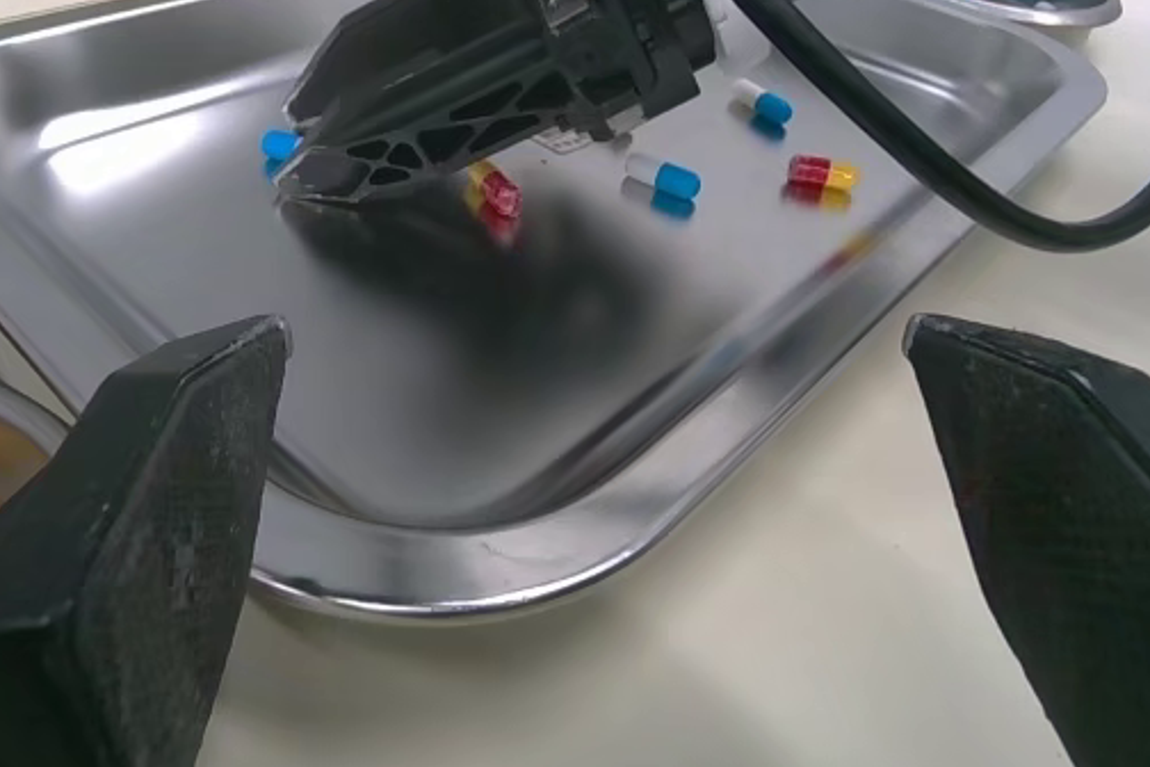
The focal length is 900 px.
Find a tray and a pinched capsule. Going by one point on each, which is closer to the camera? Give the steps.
Tray: at (509, 412), depth ≈ 16.2 cm
Pinched capsule: at (813, 172), depth ≈ 24.1 cm
Comparison: 16.2 < 24.1
Closer: tray
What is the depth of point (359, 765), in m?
0.106
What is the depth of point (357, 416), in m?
0.155
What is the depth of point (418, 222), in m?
0.210
